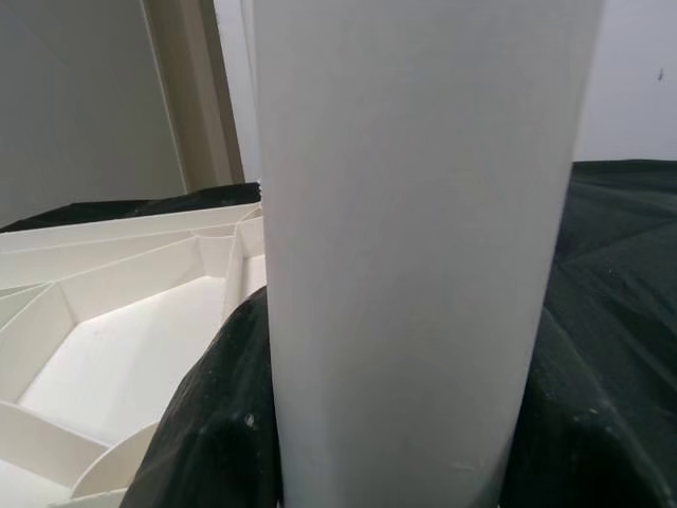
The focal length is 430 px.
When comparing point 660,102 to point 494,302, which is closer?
point 494,302

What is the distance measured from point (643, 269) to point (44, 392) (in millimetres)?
308

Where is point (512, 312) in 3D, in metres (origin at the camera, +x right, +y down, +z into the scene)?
(0.022, 0.008, 0.054)

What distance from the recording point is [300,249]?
0.178 feet

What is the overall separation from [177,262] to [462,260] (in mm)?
256

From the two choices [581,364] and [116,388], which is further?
[116,388]

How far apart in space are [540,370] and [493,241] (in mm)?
20

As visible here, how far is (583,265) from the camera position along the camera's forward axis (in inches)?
9.55

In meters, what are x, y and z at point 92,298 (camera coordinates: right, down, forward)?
(-0.153, 0.032, 0.263)

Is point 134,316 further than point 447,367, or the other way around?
point 134,316

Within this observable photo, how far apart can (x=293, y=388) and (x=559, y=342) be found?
0.129 ft

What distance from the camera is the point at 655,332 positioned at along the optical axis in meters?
0.182

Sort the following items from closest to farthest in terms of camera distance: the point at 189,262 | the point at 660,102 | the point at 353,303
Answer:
the point at 353,303 → the point at 189,262 → the point at 660,102

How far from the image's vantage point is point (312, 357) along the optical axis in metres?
0.055

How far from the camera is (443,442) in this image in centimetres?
5.5

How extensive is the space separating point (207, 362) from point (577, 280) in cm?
22.0

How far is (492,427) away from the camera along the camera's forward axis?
0.185 feet

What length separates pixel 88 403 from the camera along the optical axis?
180 millimetres

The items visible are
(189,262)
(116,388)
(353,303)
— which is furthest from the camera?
(189,262)

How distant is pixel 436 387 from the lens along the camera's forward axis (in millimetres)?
54

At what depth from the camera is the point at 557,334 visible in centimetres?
6.5

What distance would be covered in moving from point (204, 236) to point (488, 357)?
0.848 feet

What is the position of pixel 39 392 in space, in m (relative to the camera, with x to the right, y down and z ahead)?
(-0.140, 0.067, 0.198)
